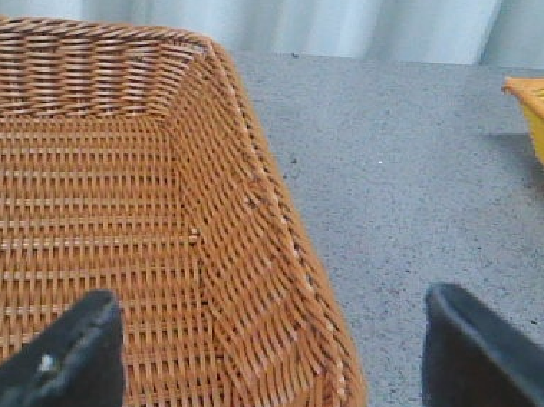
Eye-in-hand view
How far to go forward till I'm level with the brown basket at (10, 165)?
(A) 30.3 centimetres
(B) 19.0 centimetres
A
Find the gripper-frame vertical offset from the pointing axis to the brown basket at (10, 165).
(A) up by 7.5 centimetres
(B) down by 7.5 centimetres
B
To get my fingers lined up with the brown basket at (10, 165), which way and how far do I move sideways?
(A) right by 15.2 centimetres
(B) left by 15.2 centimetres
B
